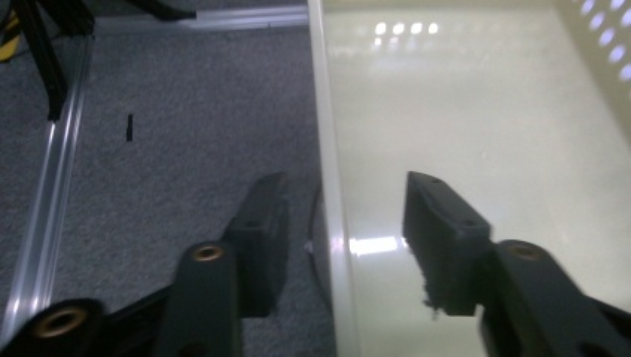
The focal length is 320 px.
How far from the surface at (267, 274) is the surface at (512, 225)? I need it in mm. 159 millimetres
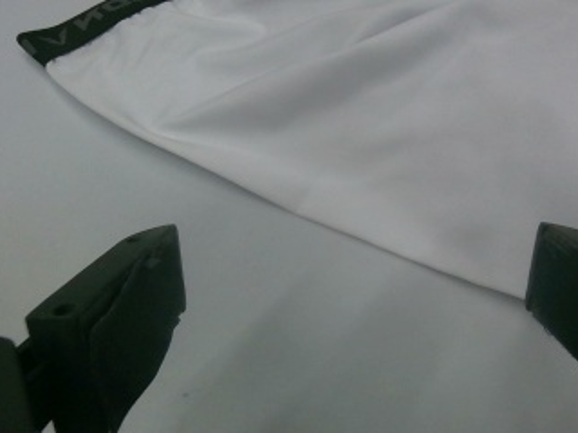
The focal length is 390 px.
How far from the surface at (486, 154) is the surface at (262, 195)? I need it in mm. 90 millimetres
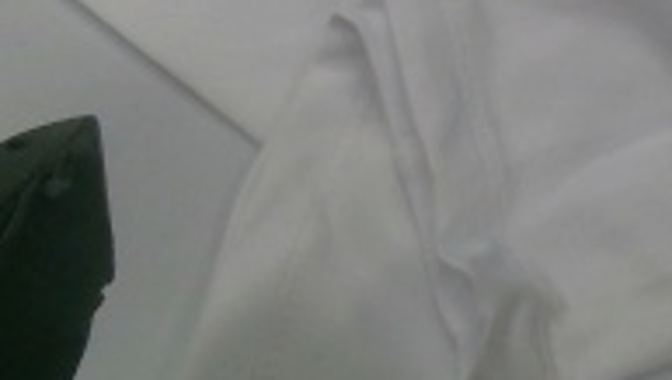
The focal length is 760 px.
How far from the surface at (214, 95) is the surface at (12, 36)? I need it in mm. 52 millimetres
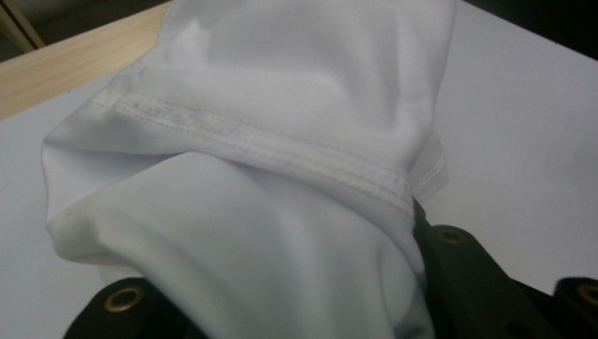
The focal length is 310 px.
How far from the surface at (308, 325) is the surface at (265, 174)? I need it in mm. 34 millimetres
